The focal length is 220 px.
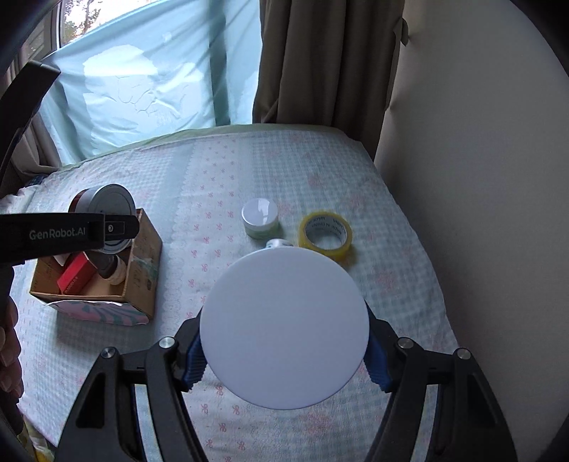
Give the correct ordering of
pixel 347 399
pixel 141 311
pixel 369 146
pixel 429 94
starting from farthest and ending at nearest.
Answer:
pixel 369 146
pixel 429 94
pixel 141 311
pixel 347 399

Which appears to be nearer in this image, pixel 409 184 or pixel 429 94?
pixel 429 94

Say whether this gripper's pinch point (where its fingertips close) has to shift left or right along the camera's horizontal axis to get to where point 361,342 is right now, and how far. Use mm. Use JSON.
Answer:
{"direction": "right", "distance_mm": 28}

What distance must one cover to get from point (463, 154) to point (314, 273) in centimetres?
56.6

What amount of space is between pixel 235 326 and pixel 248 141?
0.633m

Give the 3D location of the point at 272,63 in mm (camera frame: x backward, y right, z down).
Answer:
(-529, -40, -584)

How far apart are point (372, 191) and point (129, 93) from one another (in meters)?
1.133

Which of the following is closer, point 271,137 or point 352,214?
point 352,214

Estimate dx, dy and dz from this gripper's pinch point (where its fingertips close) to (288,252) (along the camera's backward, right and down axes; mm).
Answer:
(38, 1, -33)

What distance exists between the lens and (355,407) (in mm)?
242

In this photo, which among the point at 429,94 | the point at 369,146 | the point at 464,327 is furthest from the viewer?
the point at 369,146

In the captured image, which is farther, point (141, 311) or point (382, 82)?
point (382, 82)

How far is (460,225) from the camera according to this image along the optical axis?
0.421 meters

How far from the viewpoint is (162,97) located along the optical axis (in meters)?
0.728

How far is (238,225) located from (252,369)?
37.7 centimetres

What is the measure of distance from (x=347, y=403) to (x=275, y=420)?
0.107 metres

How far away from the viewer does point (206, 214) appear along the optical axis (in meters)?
0.439

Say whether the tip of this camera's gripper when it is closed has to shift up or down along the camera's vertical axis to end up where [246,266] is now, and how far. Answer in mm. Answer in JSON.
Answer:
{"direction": "up", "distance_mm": 27}

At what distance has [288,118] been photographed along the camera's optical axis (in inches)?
28.11

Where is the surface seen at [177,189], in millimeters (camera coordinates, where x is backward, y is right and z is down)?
(-484, -267, -135)

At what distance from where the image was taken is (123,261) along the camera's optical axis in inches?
14.23

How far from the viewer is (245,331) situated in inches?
3.08

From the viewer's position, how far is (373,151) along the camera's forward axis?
0.776 metres

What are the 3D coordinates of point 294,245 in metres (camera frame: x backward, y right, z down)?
(-0.407, 0.018, 0.003)

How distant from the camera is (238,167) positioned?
1.755 feet

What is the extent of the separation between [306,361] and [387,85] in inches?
32.70

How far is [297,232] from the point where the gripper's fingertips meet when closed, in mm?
302
